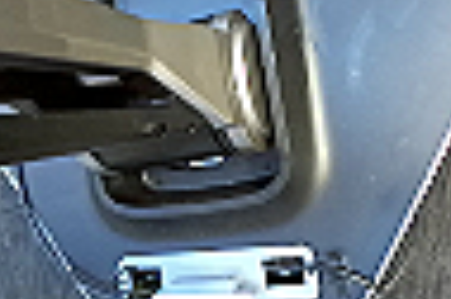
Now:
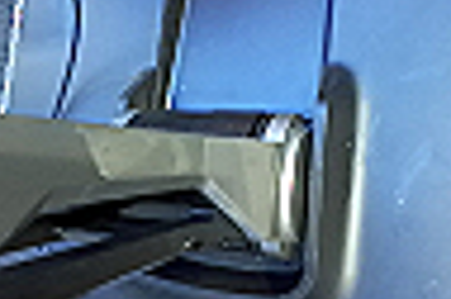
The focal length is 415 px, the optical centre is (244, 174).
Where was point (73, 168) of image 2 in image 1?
[1, 13]
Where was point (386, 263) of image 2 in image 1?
[355, 134]
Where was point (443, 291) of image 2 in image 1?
[413, 146]
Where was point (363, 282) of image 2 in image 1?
[337, 158]
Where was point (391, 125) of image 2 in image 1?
[331, 3]
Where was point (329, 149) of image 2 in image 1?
[278, 37]
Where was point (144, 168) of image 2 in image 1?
[80, 33]
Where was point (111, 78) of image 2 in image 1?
hidden
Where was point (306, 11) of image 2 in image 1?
out of view
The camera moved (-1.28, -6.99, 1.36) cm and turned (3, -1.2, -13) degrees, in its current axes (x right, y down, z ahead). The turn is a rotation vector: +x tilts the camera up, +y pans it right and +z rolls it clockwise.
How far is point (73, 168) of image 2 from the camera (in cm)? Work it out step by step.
Match in image 1: (1, 13)
Lens distortion: small
Corrected for the turn = (1, 13) rotated by (-3, 1.2, 13) degrees = (56, -9)
Parallax in y = -9 - 168 = -177 px
Pixels from centre = -9 - 174 = -183 px
Depth = (focal length · move down - pixels from centre · move ahead) / parallax = (415 · (-6.99) - (-183) · 1.36) / (-177) = (-2900.85 - (-248.88)) / (-177) = -2651.97 / (-177) = 15.0 cm
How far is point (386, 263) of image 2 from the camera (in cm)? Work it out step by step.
Match in image 1: (355, 134)
Lens distortion: small
Corrected for the turn = (355, 134) rotated by (-3, 1.2, 13) degrees = (368, 183)
Parallax in y = 183 - 263 = -80 px
Pixels from centre = 183 - 174 = 9 px
Depth = (focal length · move down - pixels from centre · move ahead) / parallax = (415 · (-6.99) - 9 · 1.36) / (-80) = (-2900.85 - 12.24) / (-80) = -2913.09 / (-80) = 36.4 cm
